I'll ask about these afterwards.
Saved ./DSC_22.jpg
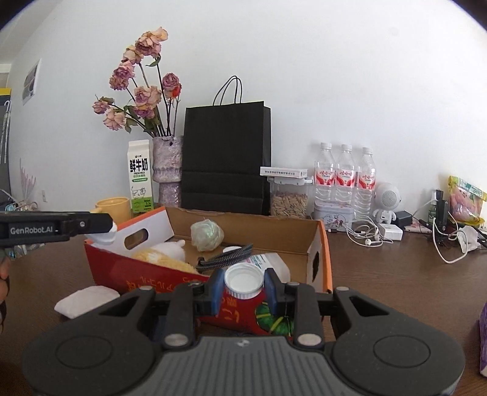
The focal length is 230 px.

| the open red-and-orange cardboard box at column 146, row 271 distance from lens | 0.239 m |
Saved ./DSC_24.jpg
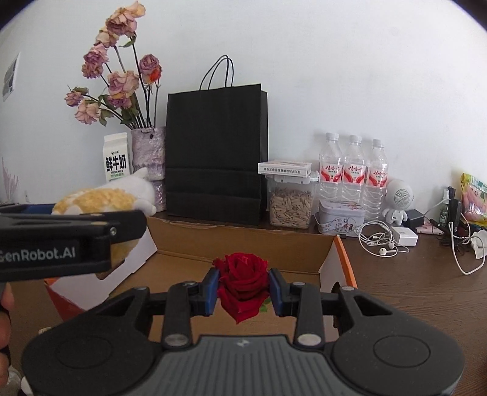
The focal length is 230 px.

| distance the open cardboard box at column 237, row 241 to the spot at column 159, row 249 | 0.159 m |
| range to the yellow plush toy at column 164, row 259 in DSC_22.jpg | 0.276 m |
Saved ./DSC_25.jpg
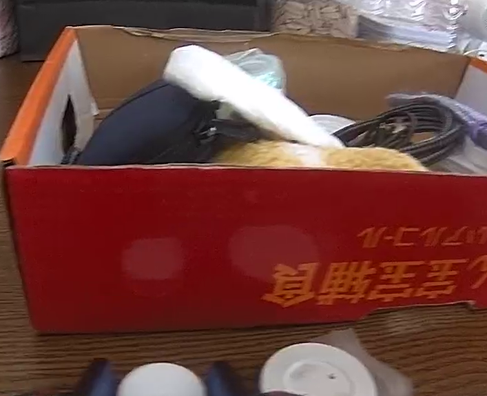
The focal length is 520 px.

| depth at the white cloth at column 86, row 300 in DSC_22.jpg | 0.227 m |
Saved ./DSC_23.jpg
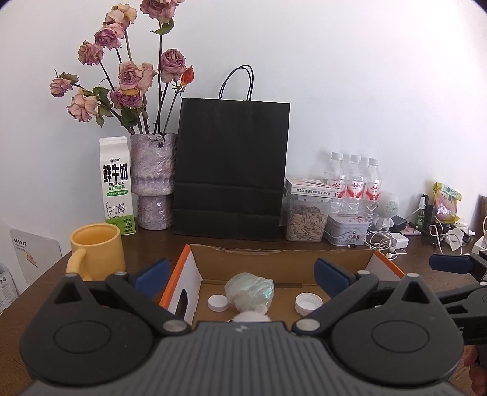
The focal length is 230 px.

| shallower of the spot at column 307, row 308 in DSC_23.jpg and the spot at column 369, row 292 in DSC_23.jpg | the spot at column 369, row 292 in DSC_23.jpg |
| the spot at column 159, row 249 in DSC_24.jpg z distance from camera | 0.401 m |
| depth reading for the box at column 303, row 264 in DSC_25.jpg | 0.181 m |
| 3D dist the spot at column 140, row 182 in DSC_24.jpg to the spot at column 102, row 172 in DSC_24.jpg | 0.735 m |
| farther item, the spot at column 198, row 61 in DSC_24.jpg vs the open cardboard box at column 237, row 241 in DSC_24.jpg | the spot at column 198, row 61 in DSC_24.jpg |
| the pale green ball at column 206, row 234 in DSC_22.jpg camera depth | 0.405 m |
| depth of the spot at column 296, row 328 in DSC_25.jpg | 0.201 m |
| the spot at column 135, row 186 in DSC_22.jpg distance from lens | 0.658 m |
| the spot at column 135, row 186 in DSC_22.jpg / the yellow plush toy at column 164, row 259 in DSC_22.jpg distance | 0.480 m |
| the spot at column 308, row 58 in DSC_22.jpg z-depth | 0.560 m |
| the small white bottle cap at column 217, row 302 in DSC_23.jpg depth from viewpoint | 0.307 m |
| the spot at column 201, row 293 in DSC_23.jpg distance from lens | 0.334 m |
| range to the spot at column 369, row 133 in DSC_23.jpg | 0.598 m |
